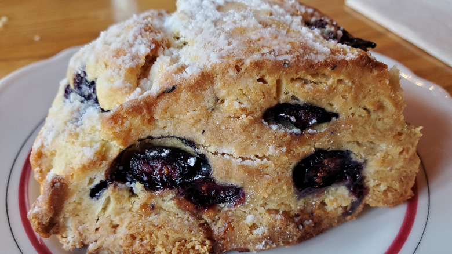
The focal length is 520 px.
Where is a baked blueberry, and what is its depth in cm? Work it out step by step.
Pixel: (297, 115)
Endpoints: (263, 115), (338, 115)
Size in pixels = 338 - 263 = 75 px
Physical size ≈ 1.6 cm
Distance from the camera = focal length · physical size / size in pixels = 520 · 1.6 / 75 = 11.1 cm
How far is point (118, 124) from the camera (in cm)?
10.3
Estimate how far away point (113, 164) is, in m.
0.109
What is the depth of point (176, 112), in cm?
10.5
